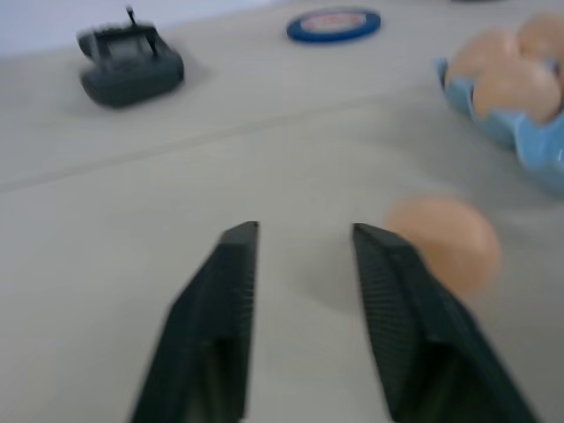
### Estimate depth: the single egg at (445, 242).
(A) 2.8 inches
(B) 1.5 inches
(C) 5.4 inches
(C)

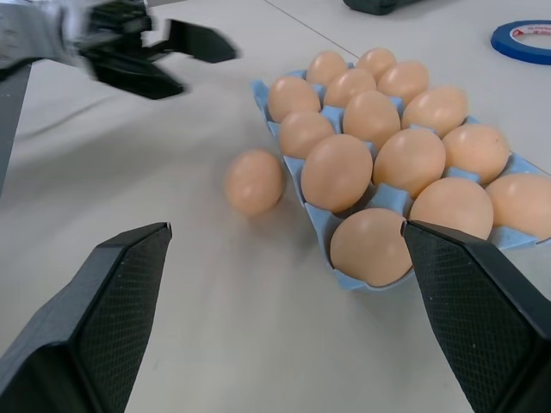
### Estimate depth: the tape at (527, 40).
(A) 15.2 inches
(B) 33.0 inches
(A)

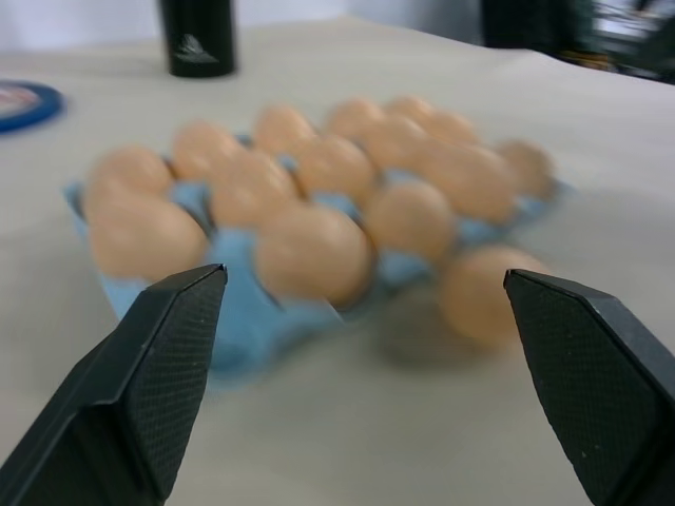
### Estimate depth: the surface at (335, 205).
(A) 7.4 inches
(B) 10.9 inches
(A)

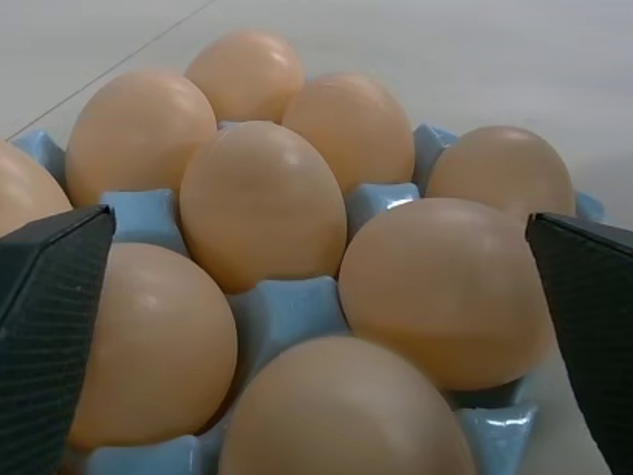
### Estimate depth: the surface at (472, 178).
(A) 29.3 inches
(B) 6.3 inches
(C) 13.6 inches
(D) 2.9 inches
(B)

